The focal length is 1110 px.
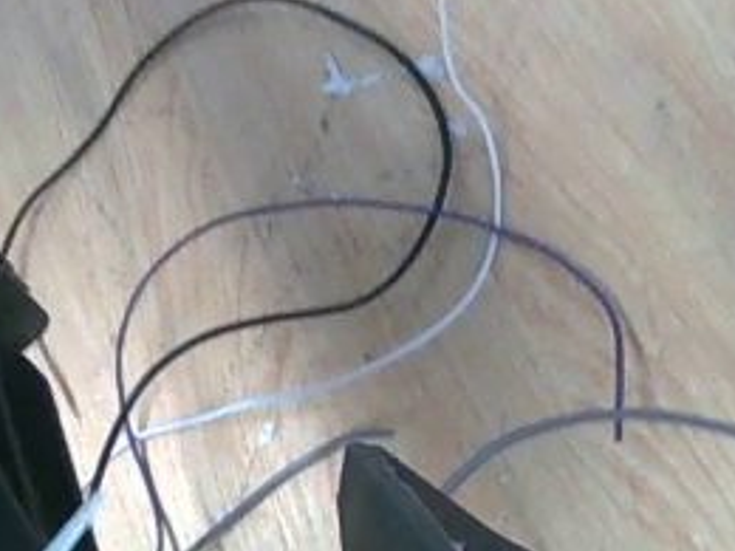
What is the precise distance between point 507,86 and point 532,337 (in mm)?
75

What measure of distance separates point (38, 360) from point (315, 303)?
10.6cm

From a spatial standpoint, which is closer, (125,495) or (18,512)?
(18,512)

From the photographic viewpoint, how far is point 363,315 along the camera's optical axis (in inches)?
13.08

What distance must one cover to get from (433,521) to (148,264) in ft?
0.885

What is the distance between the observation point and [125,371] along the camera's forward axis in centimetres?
35.9

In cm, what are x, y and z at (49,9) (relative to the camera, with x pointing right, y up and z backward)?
(-12.2, 10.2, -41.7)

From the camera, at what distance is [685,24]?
0.320m

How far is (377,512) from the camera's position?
0.127m

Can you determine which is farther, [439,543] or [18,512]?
[18,512]

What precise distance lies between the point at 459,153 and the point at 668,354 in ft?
0.273

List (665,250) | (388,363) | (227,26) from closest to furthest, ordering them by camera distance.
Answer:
1. (665,250)
2. (388,363)
3. (227,26)

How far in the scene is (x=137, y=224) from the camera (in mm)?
374

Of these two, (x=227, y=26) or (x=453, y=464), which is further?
(x=227, y=26)

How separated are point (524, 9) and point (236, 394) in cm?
14.2

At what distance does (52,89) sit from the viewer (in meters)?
0.406

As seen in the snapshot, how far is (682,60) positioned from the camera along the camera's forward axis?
31.7cm

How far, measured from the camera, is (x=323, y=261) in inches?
13.46

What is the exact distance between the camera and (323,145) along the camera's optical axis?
0.353 meters

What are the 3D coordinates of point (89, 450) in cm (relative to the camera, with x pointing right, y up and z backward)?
(-9.2, -5.8, -35.7)

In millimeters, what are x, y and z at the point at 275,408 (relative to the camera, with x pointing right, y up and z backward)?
(-28, -40, -335)

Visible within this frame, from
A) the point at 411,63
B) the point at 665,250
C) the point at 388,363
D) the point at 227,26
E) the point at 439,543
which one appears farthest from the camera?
the point at 227,26
